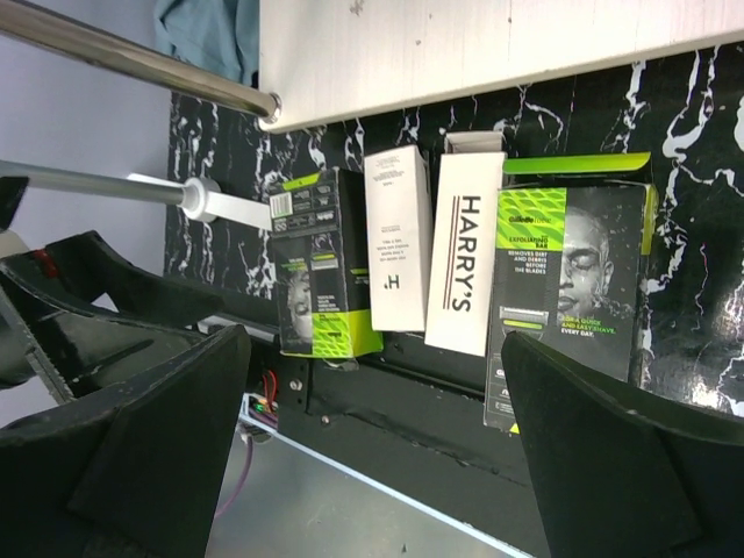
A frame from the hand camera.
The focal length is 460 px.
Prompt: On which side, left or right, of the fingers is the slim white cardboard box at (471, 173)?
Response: The slim white cardboard box at (471, 173) lies to the gripper's right.

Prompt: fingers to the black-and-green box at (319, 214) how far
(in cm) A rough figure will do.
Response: The straight-line distance between the gripper tips and the black-and-green box at (319, 214) is 31 cm.

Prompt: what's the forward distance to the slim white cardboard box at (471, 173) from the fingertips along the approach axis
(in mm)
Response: The approach depth from the fingertips to the slim white cardboard box at (471, 173) is about 225 mm.

